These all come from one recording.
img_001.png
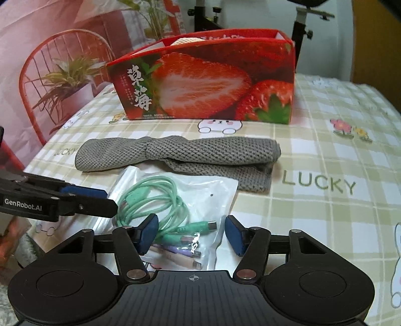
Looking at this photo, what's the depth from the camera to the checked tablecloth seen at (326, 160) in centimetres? 18.8 cm
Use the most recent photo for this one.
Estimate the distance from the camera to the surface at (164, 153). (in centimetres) 21.5 cm
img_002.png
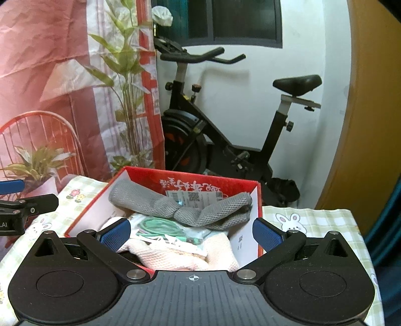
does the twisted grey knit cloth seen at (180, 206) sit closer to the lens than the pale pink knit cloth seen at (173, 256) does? no
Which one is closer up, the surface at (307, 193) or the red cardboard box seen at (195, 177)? the red cardboard box seen at (195, 177)
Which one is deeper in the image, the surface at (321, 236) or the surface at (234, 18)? the surface at (234, 18)
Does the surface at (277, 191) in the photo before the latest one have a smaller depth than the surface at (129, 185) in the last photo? yes
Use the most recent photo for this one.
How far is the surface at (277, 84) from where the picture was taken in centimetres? 72.6 cm
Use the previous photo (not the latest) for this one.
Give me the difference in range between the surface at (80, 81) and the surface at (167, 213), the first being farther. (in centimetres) 36.7 cm
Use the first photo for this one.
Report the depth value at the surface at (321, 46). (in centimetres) 74.7 cm
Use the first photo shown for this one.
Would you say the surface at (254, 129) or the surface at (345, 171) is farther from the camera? the surface at (254, 129)
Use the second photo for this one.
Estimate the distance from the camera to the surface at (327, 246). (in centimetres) 6.5 cm
